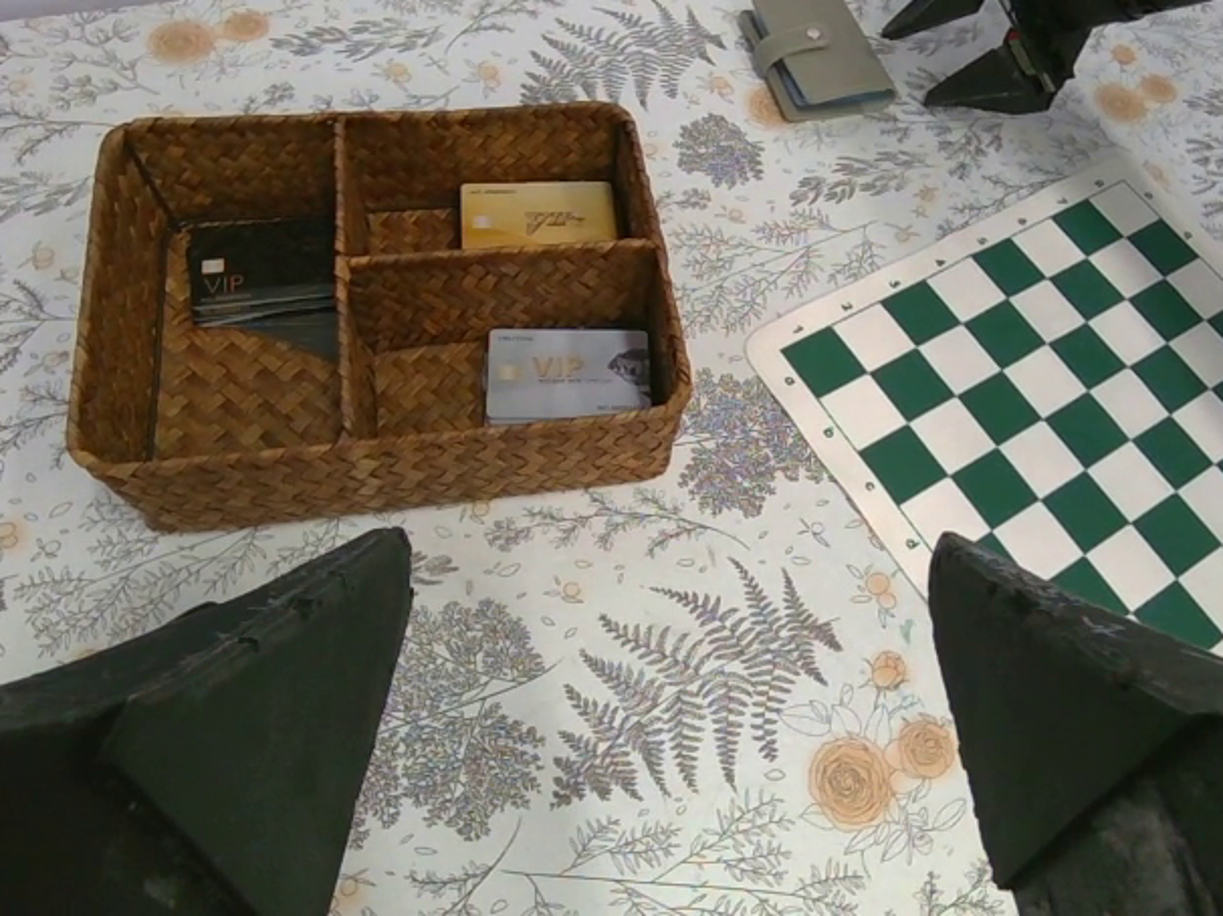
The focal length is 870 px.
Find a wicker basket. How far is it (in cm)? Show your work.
Location: (241, 416)
Endpoints: (367, 115), (382, 508)
Size in the image = √((382 - 367)² + (508 - 115)²) = 393 px
Real size ≈ 20.3 cm
Distance = focal length · real size / size in the image = 870 · 20.3 / 393 = 44.9 cm
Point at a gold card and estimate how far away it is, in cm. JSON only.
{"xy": [519, 214], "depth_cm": 48.7}
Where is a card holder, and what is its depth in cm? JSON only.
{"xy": [812, 53], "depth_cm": 58.3}
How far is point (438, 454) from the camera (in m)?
0.381
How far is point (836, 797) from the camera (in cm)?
39.8
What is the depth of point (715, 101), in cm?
58.3
